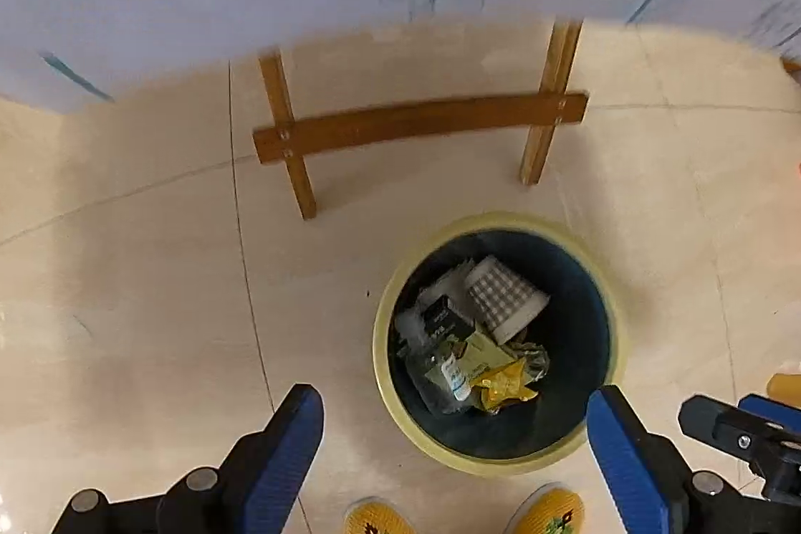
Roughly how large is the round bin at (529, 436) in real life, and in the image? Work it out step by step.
Physical size ≈ 23.8 cm
Edge pixels: (472, 216), (519, 472)
Size in pixels = √((519 − 472)² + (472 − 216)²) = 260 px
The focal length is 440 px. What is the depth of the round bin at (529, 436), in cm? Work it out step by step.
Depth = focal length × physical size ÷ size in pixels = 440 × 23.8 ÷ 260 = 40.3 cm
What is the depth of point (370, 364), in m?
0.606
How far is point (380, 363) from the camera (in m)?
0.364
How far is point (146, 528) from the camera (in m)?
0.064
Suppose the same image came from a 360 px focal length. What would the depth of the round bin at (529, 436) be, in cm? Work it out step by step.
Depth = focal length × physical size ÷ size in pixels = 360 × 23.8 ÷ 260 = 33.0 cm
